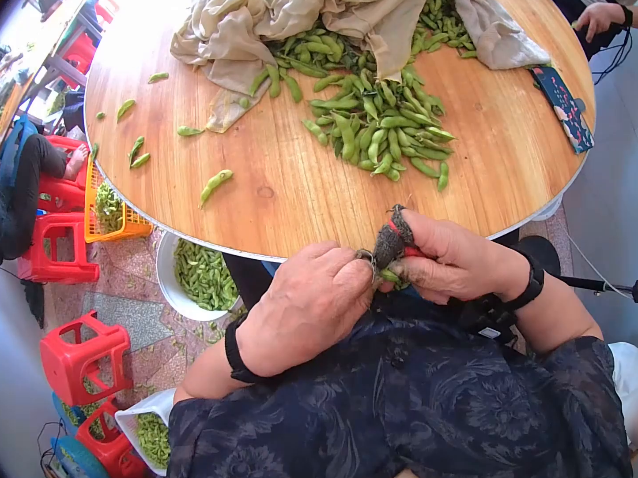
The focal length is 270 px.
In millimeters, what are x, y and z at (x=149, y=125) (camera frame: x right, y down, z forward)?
(-253, -166, 313)

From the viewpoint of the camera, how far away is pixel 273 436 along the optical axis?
169 millimetres

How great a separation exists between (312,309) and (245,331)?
0.076m

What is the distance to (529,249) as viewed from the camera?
0.978 meters

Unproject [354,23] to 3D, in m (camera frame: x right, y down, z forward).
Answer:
(0.033, -0.265, 0.251)

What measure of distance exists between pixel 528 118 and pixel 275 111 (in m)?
0.361

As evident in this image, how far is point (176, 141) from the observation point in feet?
1.014

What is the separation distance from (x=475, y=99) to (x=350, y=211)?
23.9cm

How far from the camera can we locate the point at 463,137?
0.941 feet

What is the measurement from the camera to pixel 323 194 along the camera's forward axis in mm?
295

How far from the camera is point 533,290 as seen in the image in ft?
0.655

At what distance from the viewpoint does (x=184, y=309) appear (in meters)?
0.740

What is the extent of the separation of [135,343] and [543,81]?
1722mm

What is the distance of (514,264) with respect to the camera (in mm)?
188

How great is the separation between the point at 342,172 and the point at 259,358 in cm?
20.9

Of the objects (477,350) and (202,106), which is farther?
(202,106)

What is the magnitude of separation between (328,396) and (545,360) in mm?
234

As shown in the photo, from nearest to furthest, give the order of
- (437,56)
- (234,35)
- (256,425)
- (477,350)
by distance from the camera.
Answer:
(256,425), (477,350), (234,35), (437,56)

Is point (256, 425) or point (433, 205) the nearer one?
point (256, 425)

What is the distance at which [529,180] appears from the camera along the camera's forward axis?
278 mm

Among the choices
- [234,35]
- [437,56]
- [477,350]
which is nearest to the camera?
[477,350]

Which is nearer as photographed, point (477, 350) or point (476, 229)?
point (477, 350)

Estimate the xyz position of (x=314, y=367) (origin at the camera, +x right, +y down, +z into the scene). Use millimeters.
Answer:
(-6, 112, 219)
